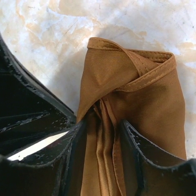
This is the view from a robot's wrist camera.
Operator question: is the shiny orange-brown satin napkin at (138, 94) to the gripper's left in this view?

no

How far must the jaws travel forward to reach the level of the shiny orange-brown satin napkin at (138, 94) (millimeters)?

9

